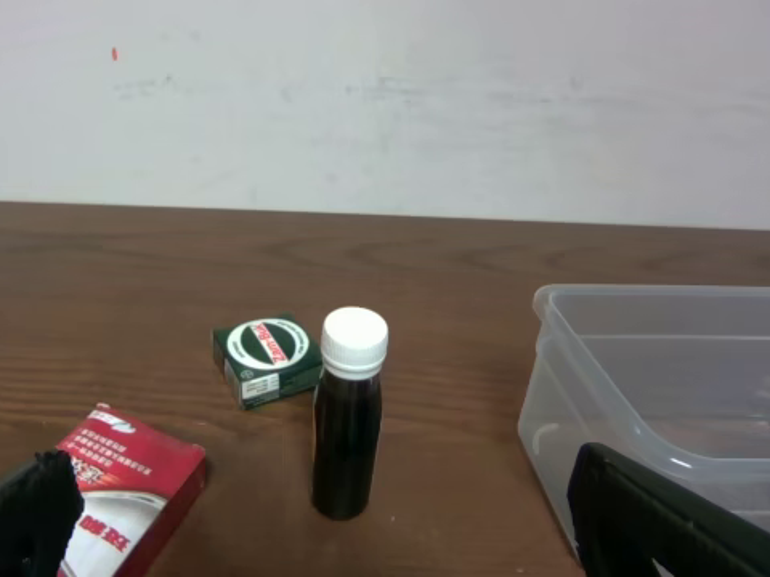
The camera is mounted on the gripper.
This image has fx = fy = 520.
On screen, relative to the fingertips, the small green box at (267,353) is higher.
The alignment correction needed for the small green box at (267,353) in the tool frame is 30mm to the left and 120mm down.
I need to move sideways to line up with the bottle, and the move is 17mm to the right.
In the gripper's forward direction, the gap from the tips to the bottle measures 119mm.
